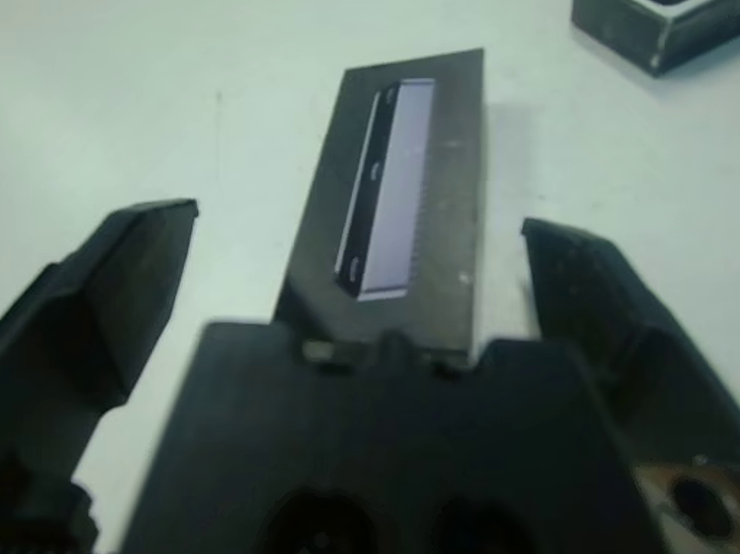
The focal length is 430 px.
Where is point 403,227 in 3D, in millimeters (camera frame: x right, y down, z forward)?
(9, -13, 115)

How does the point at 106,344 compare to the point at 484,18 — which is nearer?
the point at 106,344

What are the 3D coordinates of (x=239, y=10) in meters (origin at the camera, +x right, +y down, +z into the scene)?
(-0.083, -0.171, 0.262)

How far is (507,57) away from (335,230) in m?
0.11

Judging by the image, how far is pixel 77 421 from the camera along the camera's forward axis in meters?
0.07

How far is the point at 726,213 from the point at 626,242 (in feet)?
0.09

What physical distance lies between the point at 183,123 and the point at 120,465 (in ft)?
0.54

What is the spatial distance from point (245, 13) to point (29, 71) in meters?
0.20

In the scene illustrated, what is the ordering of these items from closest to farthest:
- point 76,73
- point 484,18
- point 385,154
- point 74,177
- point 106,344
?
point 106,344
point 385,154
point 484,18
point 74,177
point 76,73

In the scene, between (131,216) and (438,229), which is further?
(438,229)

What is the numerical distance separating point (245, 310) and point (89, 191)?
0.13 m

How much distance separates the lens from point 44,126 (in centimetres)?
26.5

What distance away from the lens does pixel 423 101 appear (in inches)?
5.38

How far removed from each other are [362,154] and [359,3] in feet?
0.47

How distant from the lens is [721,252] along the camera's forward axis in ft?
0.37

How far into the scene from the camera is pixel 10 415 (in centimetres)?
6.0

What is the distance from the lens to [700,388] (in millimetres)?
66

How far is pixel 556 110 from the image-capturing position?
15.2 centimetres

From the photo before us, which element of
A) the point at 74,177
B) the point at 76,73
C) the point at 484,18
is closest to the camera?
the point at 484,18

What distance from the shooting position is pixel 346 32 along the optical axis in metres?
0.21

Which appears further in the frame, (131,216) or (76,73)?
(76,73)

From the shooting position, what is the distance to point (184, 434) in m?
0.05

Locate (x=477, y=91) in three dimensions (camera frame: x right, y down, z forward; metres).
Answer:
(0.034, -0.059, 0.133)
